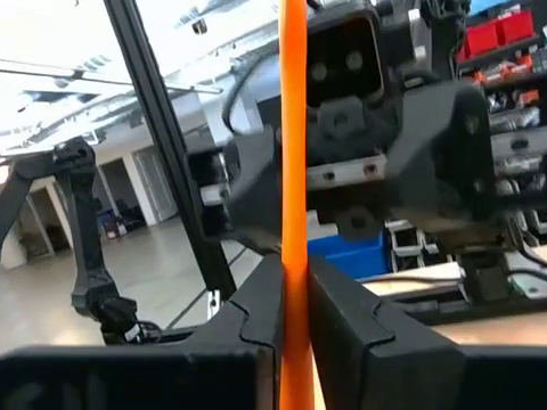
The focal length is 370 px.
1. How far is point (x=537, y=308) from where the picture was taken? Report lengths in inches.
17.7
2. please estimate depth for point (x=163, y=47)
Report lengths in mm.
4374
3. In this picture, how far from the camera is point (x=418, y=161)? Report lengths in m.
0.137
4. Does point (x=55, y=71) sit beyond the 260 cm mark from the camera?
Yes
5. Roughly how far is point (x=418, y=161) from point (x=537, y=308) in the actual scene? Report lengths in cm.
43.1
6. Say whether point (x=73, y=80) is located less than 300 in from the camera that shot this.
Yes
